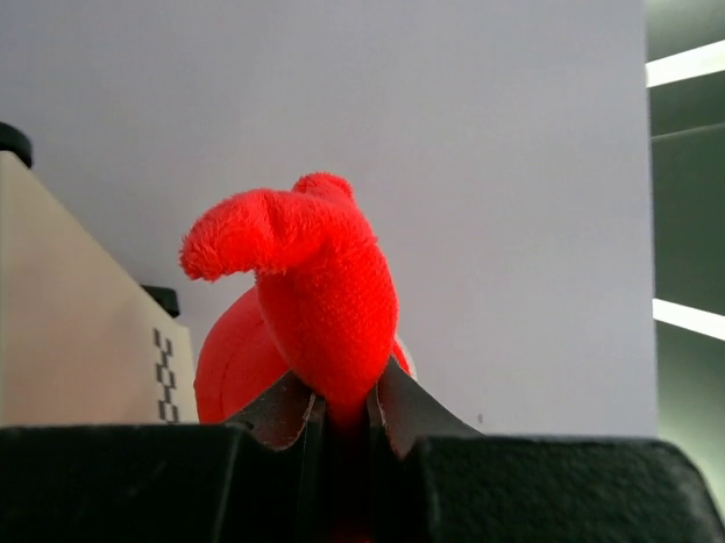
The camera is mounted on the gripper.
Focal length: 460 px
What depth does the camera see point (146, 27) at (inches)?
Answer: Its depth is about 14.3 in.
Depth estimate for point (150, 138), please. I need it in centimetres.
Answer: About 37.7 cm from the camera.
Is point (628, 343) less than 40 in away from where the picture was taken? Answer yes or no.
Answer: yes
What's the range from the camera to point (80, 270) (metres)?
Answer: The camera is 0.216 m from point (80, 270).
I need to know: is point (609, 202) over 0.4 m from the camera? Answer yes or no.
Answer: yes
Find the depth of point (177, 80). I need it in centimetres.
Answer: Around 37.5 cm.
